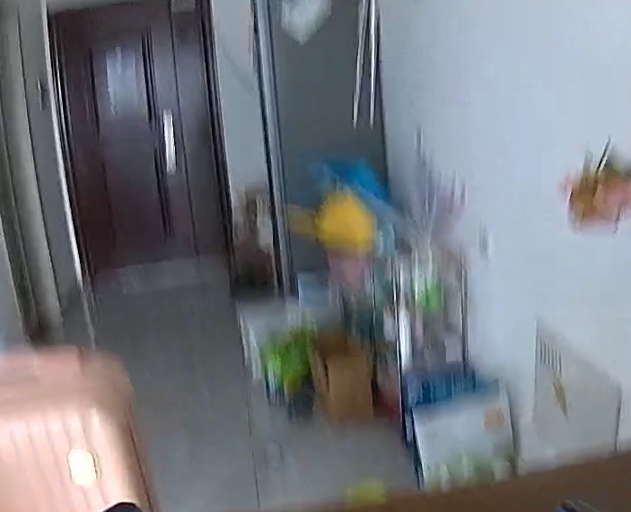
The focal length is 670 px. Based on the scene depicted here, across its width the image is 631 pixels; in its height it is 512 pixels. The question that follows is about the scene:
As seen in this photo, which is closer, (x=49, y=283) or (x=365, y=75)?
(x=365, y=75)

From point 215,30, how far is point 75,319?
7.223 feet

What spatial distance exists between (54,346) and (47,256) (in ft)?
2.16

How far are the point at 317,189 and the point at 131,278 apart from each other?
222.7 cm

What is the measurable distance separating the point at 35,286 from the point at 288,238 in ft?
6.04

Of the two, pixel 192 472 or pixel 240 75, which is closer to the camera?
pixel 192 472

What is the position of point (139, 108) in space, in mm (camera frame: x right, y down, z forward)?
(-1255, -1077, 4624)

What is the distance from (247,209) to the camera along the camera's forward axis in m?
4.53

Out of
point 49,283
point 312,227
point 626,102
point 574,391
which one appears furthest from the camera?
point 49,283

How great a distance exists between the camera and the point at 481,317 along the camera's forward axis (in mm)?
2161

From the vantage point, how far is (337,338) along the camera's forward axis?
273.7 centimetres

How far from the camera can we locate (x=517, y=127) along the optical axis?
1.73 metres

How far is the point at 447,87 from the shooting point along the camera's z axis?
2245 millimetres

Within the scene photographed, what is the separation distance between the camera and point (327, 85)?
3.09 m

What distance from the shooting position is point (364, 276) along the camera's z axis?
2.66 meters

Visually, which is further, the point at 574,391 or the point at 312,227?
the point at 312,227

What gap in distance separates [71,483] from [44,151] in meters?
4.09

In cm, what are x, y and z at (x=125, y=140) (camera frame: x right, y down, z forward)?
(-136.1, -85.1, 465.0)

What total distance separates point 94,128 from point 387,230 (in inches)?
112.83

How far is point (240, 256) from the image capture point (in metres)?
4.52

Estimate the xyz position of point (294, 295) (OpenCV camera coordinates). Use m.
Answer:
(-0.101, 0.191, 3.271)

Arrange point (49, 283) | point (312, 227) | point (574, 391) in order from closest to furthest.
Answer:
point (574, 391) < point (312, 227) < point (49, 283)

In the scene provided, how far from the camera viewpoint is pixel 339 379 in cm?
243.8
